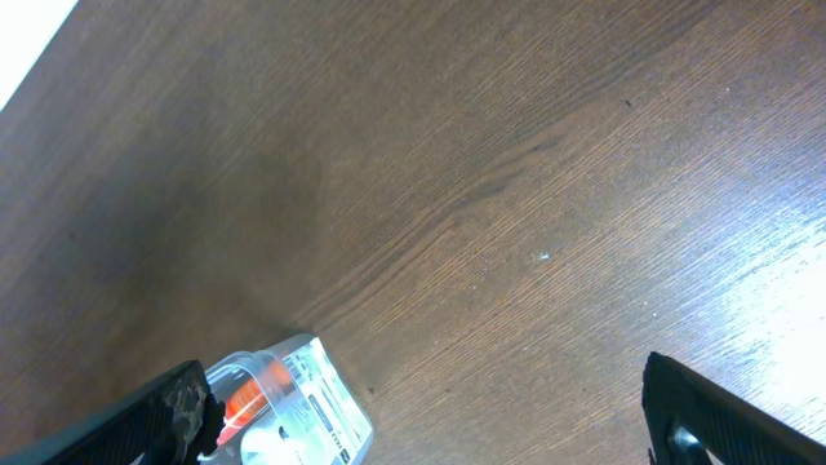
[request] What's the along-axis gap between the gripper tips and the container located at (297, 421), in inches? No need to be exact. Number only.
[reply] 5
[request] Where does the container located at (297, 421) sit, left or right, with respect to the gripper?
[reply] left
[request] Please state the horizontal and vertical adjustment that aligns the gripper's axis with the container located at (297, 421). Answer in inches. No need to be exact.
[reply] left by 3 and down by 7
